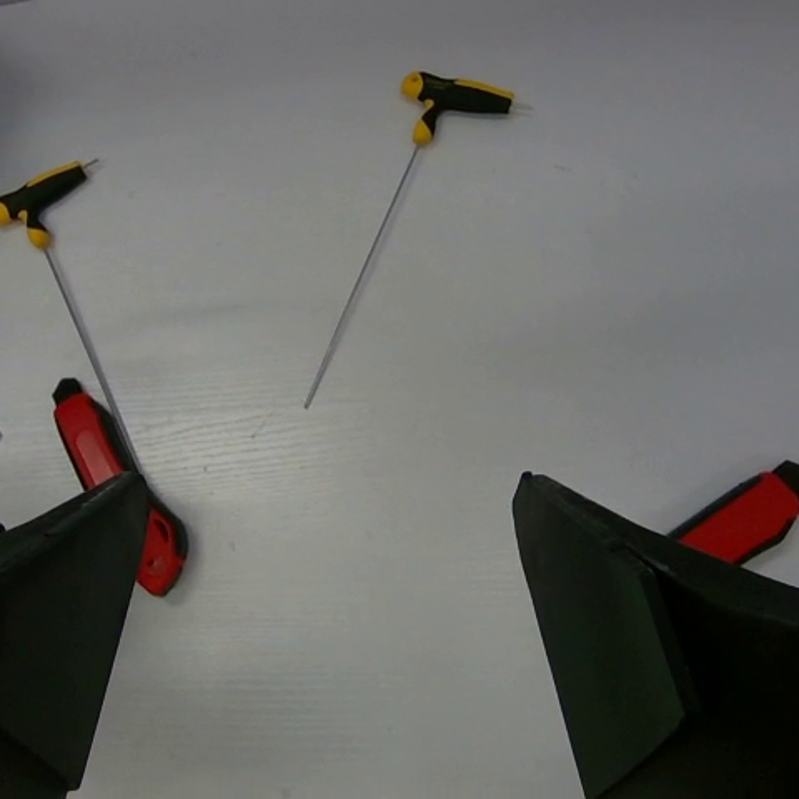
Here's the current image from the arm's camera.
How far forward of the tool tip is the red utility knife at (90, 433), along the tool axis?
~16.2 cm
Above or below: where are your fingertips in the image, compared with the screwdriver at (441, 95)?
below
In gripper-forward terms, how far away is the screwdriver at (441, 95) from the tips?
~36.2 cm
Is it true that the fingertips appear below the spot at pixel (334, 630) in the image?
no
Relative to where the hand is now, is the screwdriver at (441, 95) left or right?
right
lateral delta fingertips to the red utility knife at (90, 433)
14.6 cm left
